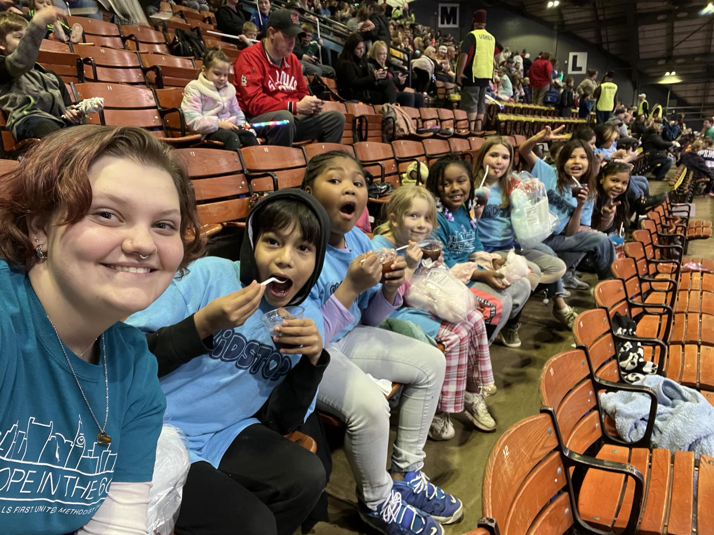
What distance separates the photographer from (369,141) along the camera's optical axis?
4.37 m

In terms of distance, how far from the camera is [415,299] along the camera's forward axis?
6.85 ft

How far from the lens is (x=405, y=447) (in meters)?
1.72

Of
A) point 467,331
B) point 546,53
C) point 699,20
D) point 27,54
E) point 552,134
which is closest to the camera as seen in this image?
point 467,331

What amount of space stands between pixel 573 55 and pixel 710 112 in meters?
8.59

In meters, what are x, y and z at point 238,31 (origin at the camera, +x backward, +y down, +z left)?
(-6.41, -3.55, 1.78)

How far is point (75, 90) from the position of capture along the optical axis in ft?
10.5

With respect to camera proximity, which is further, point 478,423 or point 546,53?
point 546,53

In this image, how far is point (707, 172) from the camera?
919 cm

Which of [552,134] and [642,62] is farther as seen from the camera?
[642,62]

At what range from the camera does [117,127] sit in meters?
0.69

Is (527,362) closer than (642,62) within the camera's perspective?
Yes

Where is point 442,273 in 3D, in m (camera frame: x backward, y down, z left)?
(-2.13, 0.03, -0.43)

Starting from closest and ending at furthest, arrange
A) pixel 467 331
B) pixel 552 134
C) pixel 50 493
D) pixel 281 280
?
pixel 50 493 < pixel 281 280 < pixel 467 331 < pixel 552 134

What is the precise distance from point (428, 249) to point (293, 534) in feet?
4.43

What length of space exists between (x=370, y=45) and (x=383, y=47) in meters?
0.91

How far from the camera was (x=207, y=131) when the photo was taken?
335 cm

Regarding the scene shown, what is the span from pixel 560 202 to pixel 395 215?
1.91 metres

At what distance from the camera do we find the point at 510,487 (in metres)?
1.03

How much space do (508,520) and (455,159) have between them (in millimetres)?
2060

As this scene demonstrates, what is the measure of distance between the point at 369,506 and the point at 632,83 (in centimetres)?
2572

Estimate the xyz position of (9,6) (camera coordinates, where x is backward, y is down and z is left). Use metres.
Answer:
(-3.40, -2.08, 2.77)

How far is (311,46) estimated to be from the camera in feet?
23.8
